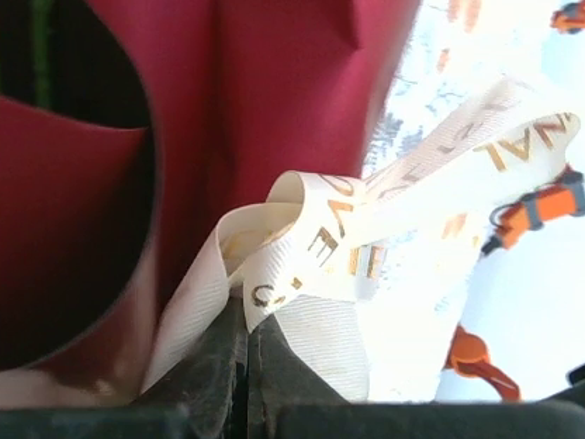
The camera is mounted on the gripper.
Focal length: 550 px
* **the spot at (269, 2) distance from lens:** 5.7 inches
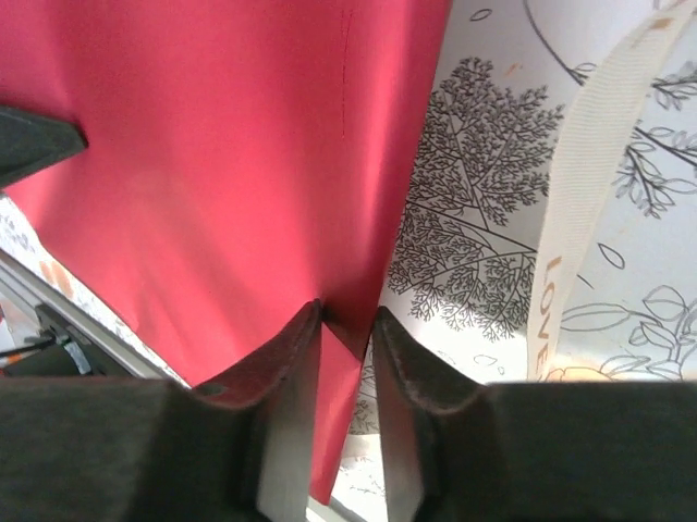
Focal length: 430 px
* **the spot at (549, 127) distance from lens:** 4.5 inches
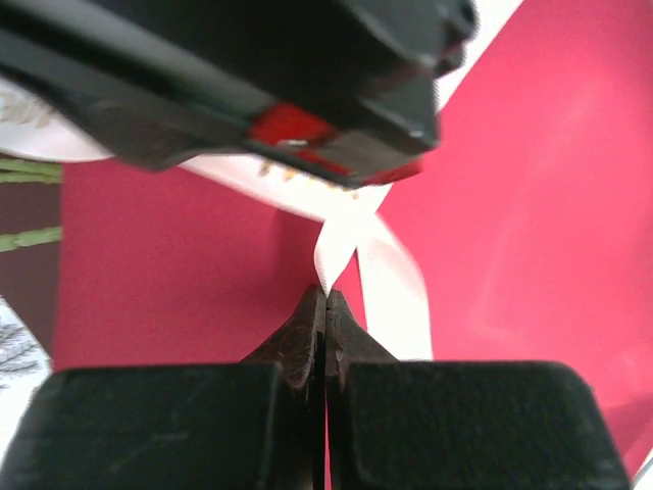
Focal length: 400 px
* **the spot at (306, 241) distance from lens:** 6.1 inches
